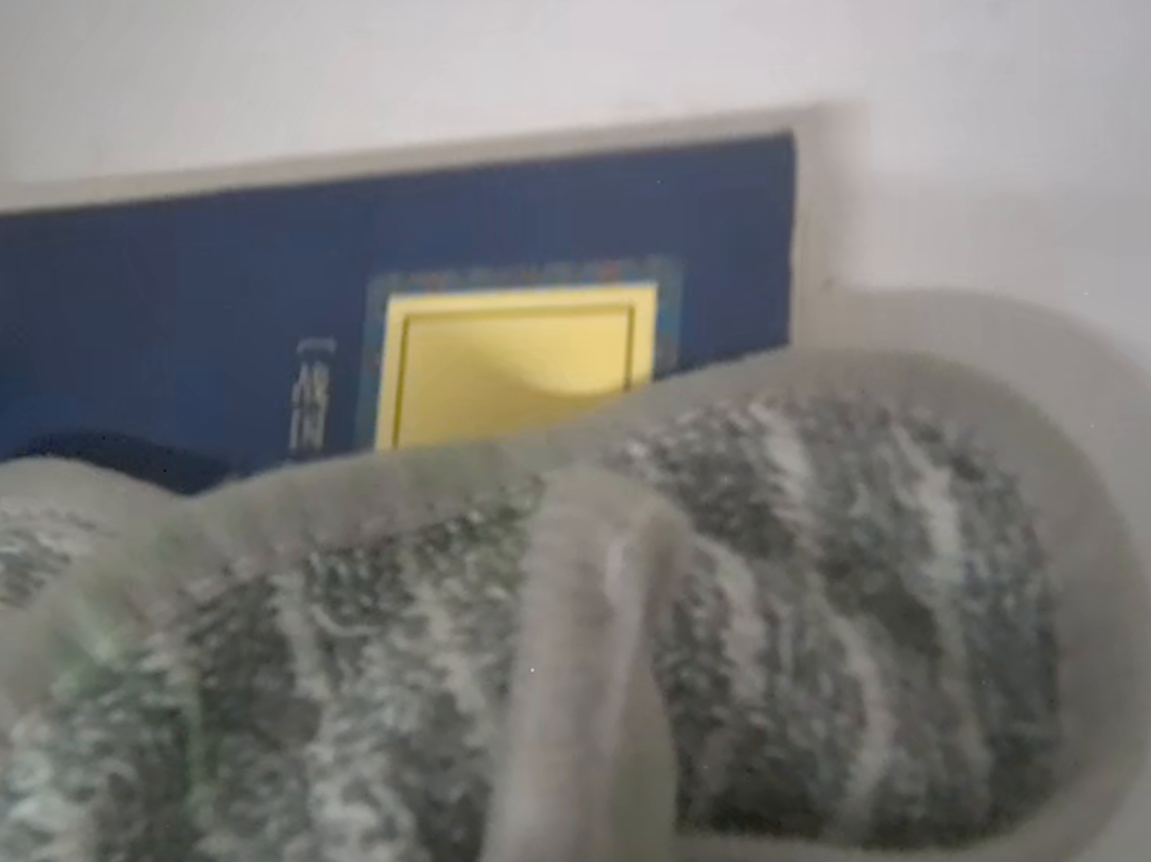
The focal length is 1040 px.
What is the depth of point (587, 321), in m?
0.109
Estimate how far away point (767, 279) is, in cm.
10.4
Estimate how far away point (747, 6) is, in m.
0.111
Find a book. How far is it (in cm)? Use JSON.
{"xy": [230, 327], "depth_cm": 12.3}
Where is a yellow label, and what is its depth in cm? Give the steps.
Location: (508, 360)
Opposite edges: (381, 371), (652, 358)
Size in the image = sqrt((652 - 381)^2 + (371 - 358)^2) = 271 px
True size: about 3.0 cm
Depth = focal length * true size / size in the image = 1040 * 3.0 / 271 = 11.5 cm
